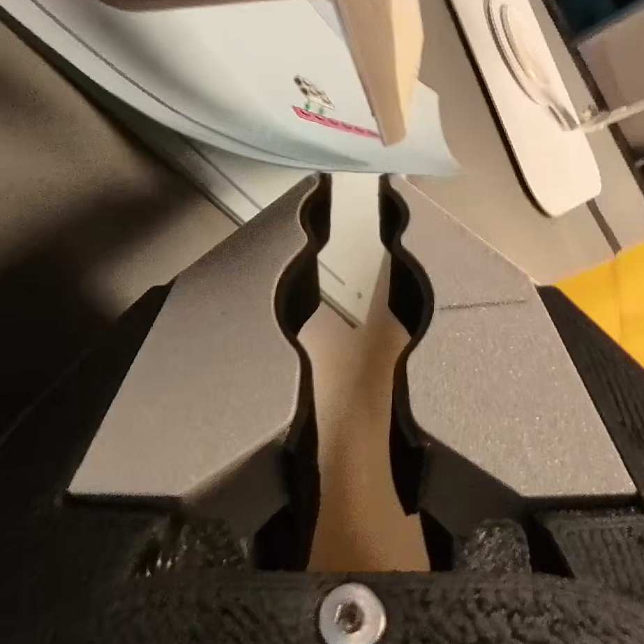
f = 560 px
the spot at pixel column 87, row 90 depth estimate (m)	0.13
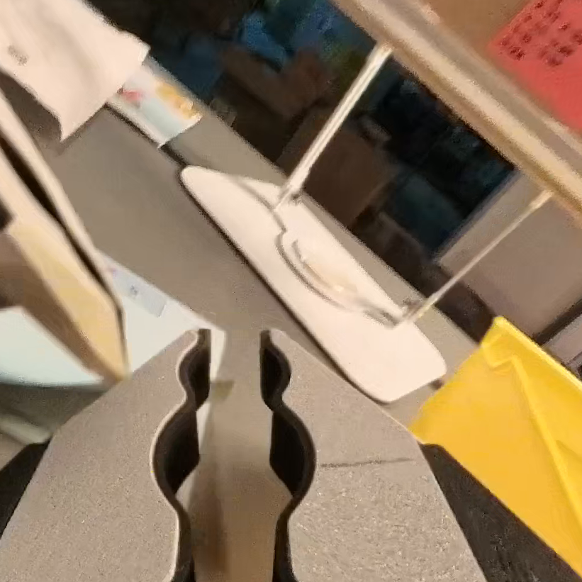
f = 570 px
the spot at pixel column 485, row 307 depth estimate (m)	4.09
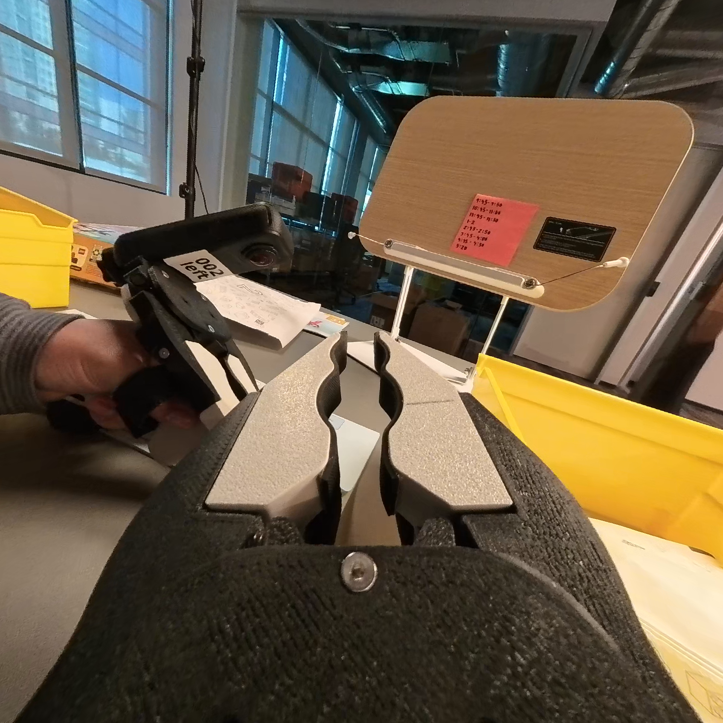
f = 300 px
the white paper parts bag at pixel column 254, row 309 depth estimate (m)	0.44
